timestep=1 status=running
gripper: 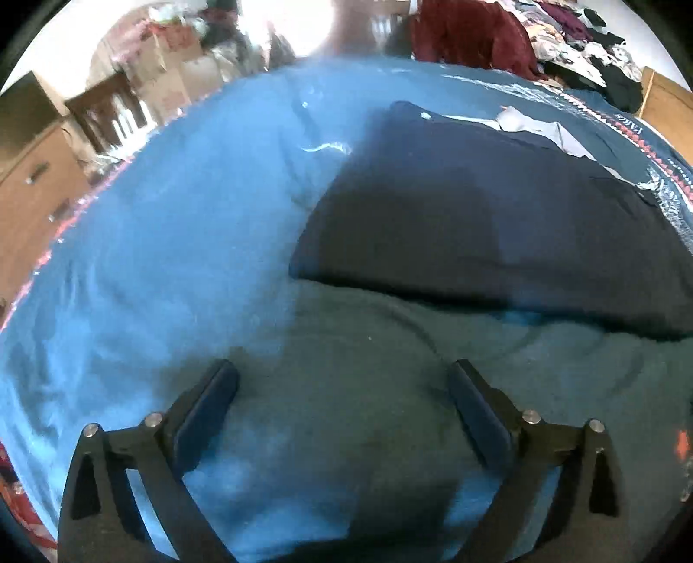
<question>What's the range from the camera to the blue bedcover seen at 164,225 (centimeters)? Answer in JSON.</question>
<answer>{"value_cm": 17.8}</answer>
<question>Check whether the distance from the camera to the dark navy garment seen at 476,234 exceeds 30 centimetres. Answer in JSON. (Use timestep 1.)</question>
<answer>{"value": false}</answer>
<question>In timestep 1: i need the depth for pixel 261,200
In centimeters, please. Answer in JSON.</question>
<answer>{"value_cm": 17.8}</answer>
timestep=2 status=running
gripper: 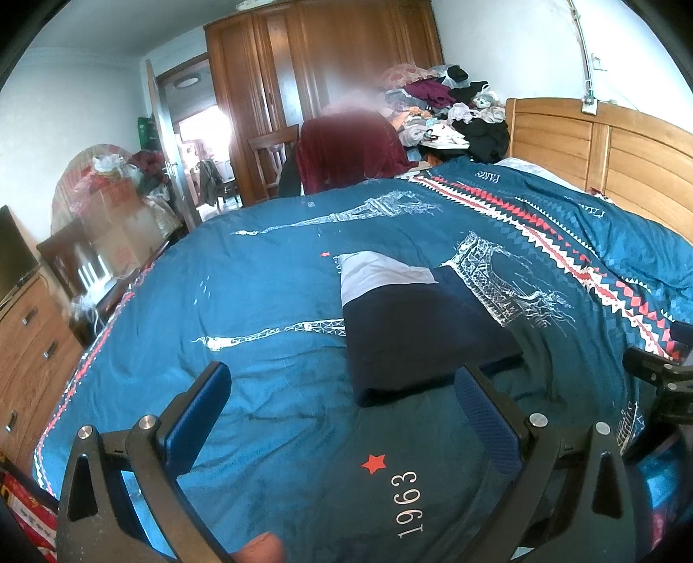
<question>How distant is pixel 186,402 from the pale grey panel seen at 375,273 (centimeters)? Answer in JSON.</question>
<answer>{"value_cm": 51.7}</answer>
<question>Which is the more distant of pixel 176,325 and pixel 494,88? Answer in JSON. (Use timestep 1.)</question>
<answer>{"value": "pixel 494,88"}</answer>
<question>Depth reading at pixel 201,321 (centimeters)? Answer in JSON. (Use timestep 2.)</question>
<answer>{"value_cm": 54.2}</answer>
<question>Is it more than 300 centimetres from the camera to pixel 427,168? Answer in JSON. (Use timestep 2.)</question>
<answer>{"value": false}</answer>
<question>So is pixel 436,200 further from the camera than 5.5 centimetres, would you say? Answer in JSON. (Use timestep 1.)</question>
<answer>{"value": true}</answer>
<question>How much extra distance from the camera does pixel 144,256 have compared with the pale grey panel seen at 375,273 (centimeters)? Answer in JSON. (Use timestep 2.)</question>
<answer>{"value_cm": 79.1}</answer>
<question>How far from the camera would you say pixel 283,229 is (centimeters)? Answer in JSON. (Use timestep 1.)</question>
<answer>{"value_cm": 15.7}</answer>
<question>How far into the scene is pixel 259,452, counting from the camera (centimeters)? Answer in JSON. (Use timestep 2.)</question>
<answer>{"value_cm": 29.6}</answer>
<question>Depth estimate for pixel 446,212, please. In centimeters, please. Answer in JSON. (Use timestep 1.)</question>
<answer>{"value_cm": 13.1}</answer>
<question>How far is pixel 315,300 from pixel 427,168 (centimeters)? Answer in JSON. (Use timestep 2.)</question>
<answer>{"value_cm": 131.6}</answer>
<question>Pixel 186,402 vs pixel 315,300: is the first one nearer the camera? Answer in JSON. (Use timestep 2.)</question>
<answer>{"value": true}</answer>
